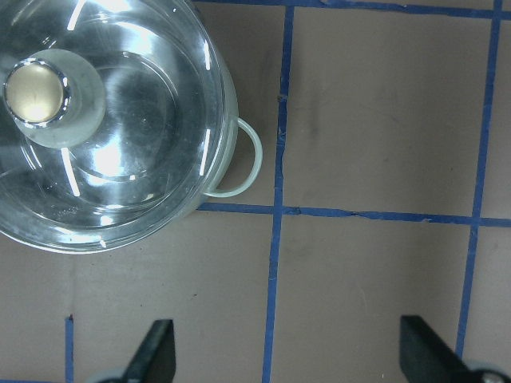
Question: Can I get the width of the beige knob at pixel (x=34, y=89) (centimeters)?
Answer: Approximately 3.7 centimeters.

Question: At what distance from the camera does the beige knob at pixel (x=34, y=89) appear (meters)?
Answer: It's 0.235 meters away.

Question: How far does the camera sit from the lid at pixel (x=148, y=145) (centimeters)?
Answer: Estimated at 38.5 centimeters.

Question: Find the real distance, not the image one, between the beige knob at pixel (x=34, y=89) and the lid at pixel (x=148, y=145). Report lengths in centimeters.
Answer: The distance is about 15.4 centimeters.

